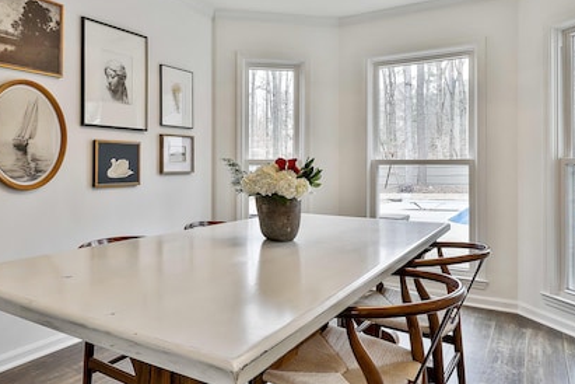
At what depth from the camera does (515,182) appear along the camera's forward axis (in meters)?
3.78

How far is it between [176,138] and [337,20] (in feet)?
6.58

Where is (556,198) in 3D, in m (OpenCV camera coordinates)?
(1.97, 0.04, 3.46)

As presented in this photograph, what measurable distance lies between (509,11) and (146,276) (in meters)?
3.70

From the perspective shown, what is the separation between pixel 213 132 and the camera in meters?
4.06

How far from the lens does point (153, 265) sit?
4.86 ft

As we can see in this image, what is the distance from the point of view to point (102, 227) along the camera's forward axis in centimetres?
301

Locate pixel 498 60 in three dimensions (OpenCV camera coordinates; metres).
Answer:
(1.74, -1.09, 3.79)

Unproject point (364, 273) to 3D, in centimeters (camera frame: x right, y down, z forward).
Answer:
(24, 26, 144)

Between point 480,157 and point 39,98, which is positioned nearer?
point 39,98

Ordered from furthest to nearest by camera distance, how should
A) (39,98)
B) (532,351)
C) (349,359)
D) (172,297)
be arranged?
1. (532,351)
2. (39,98)
3. (349,359)
4. (172,297)

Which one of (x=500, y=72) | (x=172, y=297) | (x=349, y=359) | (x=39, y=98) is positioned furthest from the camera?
(x=500, y=72)

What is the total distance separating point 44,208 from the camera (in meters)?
2.62

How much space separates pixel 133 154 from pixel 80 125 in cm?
48

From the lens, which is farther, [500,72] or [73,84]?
[500,72]

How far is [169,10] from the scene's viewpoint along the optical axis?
3.49 metres

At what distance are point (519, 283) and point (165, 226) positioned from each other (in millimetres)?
2907

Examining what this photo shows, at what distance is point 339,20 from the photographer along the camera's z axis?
170 inches

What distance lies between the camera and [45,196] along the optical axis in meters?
2.63

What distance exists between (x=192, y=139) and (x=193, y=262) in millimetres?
2408

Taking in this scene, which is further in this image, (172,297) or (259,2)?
(259,2)

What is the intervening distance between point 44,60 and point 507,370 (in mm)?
3290

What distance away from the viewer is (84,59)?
2794 millimetres
